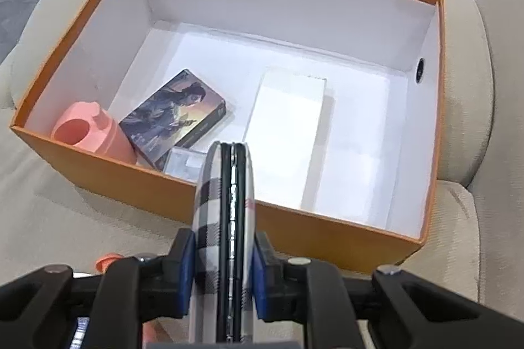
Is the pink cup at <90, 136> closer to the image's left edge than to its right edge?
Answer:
yes
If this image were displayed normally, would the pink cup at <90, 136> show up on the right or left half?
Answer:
left
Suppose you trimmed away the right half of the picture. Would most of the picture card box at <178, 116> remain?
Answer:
yes
